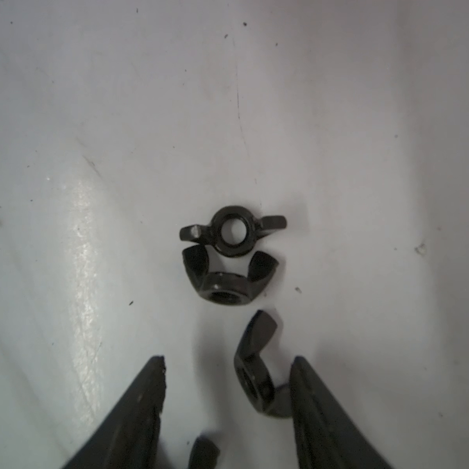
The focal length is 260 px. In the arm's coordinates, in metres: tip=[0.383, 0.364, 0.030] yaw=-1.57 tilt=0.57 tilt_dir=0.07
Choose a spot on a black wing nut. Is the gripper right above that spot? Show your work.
Black wing nut: pixel (255, 366)
Spot straight below the gripper: (230, 359)
Gap right in the picture ~ 0.010 m
Gap up in the picture ~ 0.003 m
Picture right, in the arm's axes = (cos(yaw), sin(yaw)) = (cos(-1.57), sin(-1.57)) = (0.001, -1.000)
Picture up, in the arm's axes = (-sin(yaw), cos(yaw)) = (1.000, 0.001)
Move = gap right * picture right + gap up * picture up = 0.010 * (0.001, -1.000) + 0.003 * (1.000, 0.001) = (0.003, -0.010) m
New position = tip + move = (0.383, 0.364) + (0.003, -0.010) = (0.386, 0.354) m
Length of the move = sqrt(0.003**2 + (-0.010)**2) = 0.010 m
Lined up (within 0.02 m)? 0.010 < 0.02, so yes
